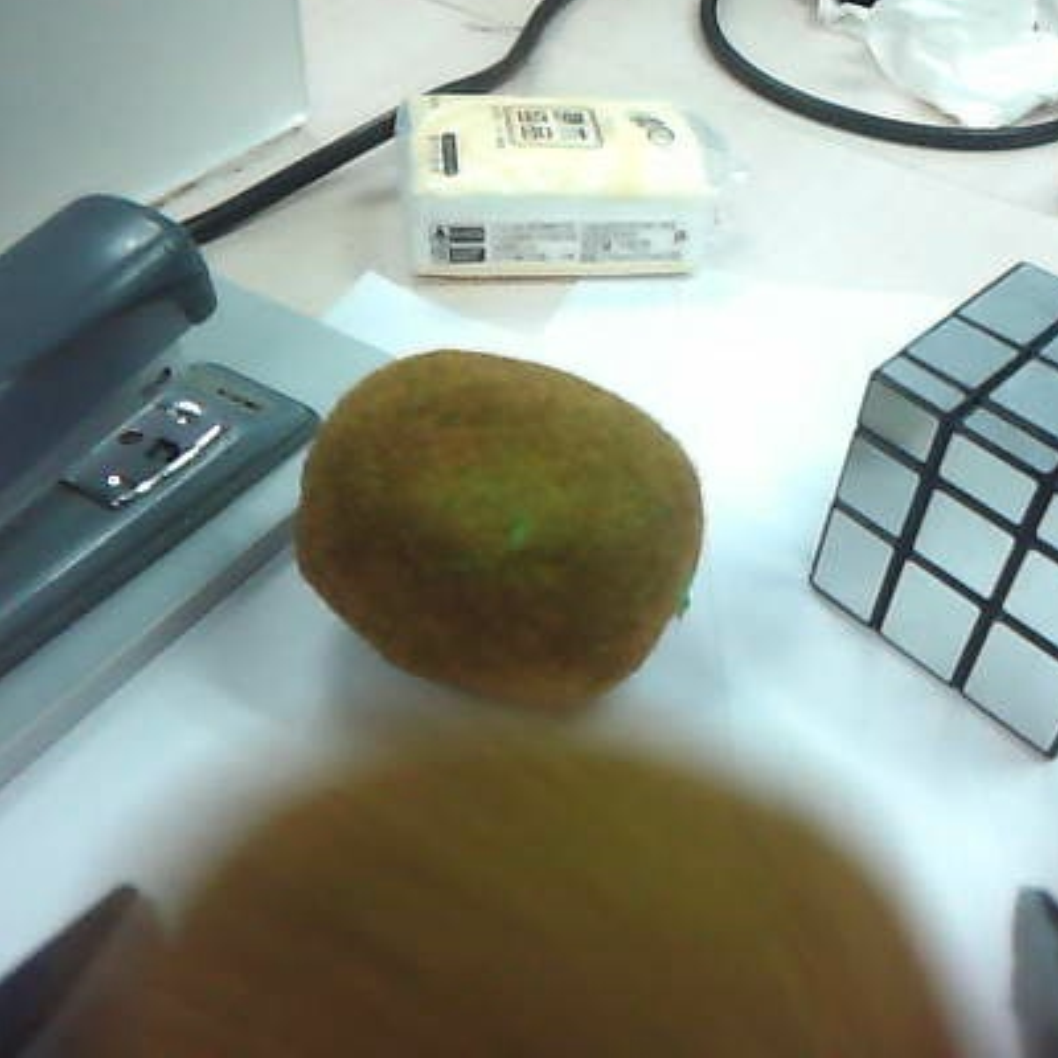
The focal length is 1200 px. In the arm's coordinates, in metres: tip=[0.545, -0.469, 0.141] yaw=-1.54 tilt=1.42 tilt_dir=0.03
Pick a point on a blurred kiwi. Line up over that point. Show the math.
Blurred kiwi: pixel (543, 903)
Going straight down, the gripper lands: below the picture
Offset right in the picture: about -0.010 m
Offset up in the picture: about 0.050 m
Picture right, in the arm's axes = (cos(yaw), sin(yaw)) = (cos(-1.54), sin(-1.54)) = (0.031, -1.000)
Picture up, in the arm's axes = (-sin(yaw), cos(yaw)) = (1.000, 0.031)
Move = offset right * picture right + offset up * picture up = -0.010 * (0.031, -1.000) + 0.050 * (1.000, 0.031) = (0.050, 0.012) m
New position = tip + move = (0.545, -0.469) + (0.050, 0.012) = (0.595, -0.457) m
Length of the move = sqrt(0.050^2 + 0.012^2) = 0.051 m
Lined up before the move (within 0.02 m)? 0.051 >= 0.02, so no
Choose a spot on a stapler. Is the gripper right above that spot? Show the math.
Stapler: pixel (11, 453)
Going straight down, the gripper lands: below the picture
Offset right in the picture: about -0.100 m
Offset up in the picture: about 0.098 m
Picture right, in the arm's axes = (cos(yaw), sin(yaw)) = (cos(-1.54), sin(-1.54)) = (0.031, -1.000)
Picture up, in the arm's axes = (-sin(yaw), cos(yaw)) = (1.000, 0.031)
Move = offset right * picture right + offset up * picture up = -0.100 * (0.031, -1.000) + 0.098 * (1.000, 0.031) = (0.095, 0.103) m
New position = tip + move = (0.545, -0.469) + (0.095, 0.103) = (0.640, -0.366) m
Length of the move = sqrt(0.095^2 + 0.103^2) = 0.140 m
Lined up (within 0.02 m)? 0.140 >= 0.02, so no
